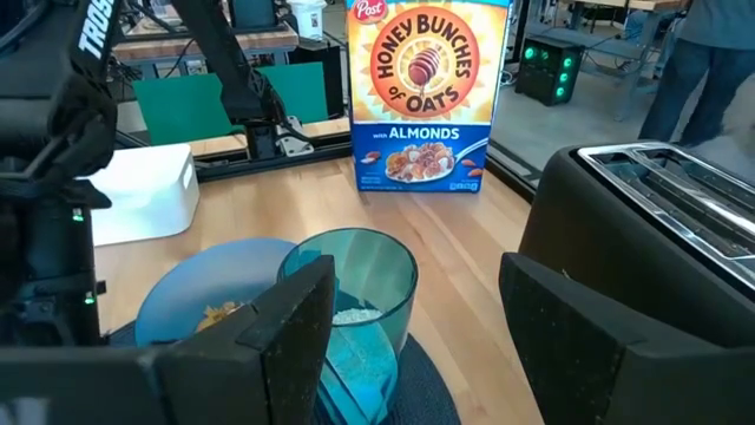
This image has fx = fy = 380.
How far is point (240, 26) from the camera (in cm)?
184.0
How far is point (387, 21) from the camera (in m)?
0.479
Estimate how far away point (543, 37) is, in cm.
326.6
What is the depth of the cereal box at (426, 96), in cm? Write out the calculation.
True span ≈ 19.8 cm
Edges: (352, 96), (496, 96)
Span in the image = 496 - 352 = 144 px
Distance from the camera = focal length · true span / span in the image = 380 · 19.8 / 144 = 52.2 cm
